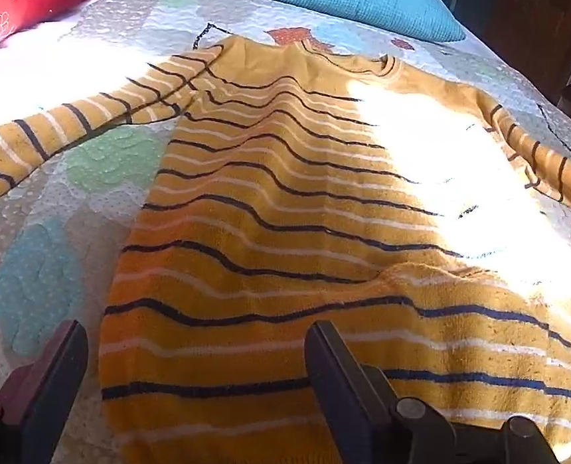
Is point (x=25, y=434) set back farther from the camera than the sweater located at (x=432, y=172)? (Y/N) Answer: N.
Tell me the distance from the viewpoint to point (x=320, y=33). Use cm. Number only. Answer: 58.1
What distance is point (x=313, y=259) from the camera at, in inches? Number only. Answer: 9.9
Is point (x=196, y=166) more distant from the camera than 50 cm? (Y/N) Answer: N.
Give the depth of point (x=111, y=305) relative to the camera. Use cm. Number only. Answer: 18.8
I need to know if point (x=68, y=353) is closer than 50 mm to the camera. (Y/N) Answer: N.
